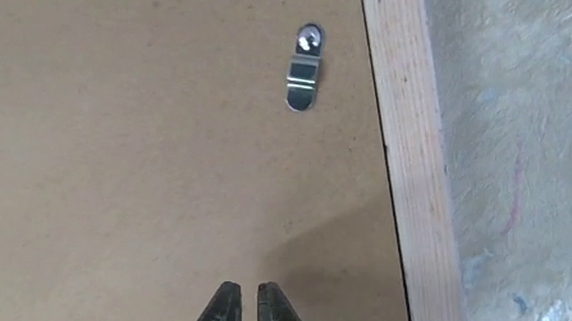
Relative to my fingers, the small metal turn clip is on my right.
Laterally, the brown board at pixel (x=12, y=156) lies away from the gripper tips by 0.084 m left.
The range from the camera to the small metal turn clip is 0.166 m.
